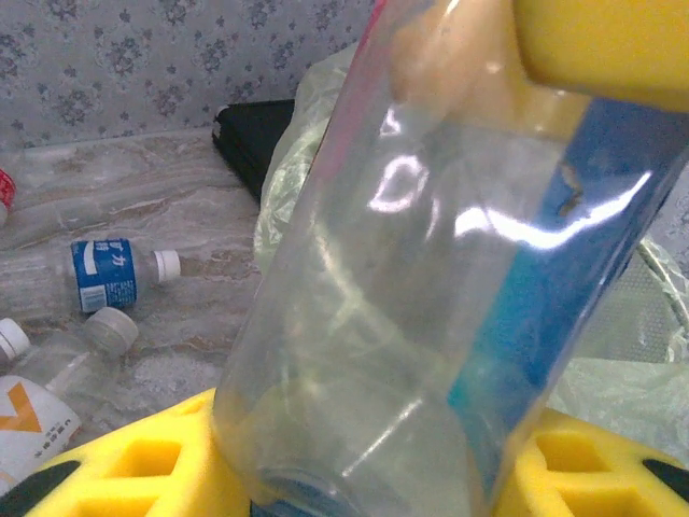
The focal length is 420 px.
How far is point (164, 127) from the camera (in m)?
0.600
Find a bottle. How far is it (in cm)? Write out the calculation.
Pixel: (60, 381)
Endpoints: (23, 358), (81, 425)
Apparent size = √((81 - 23)² + (425 - 358)²) = 89 px
Actual size ≈ 6.6 cm
Distance = focal length · actual size / apparent size = 420 · 6.6 / 89 = 31.1 cm
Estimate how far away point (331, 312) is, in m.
0.068
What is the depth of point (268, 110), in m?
0.593
